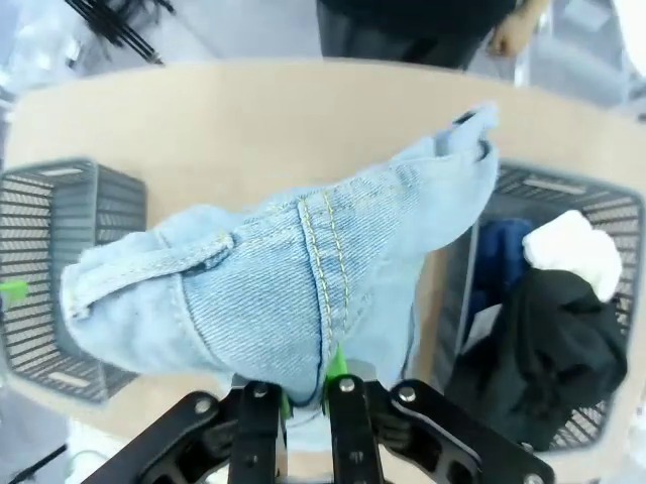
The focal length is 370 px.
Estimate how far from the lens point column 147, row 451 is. 7.8 cm
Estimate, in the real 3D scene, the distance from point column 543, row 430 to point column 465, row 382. 13.7 cm
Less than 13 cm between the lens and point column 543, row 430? No
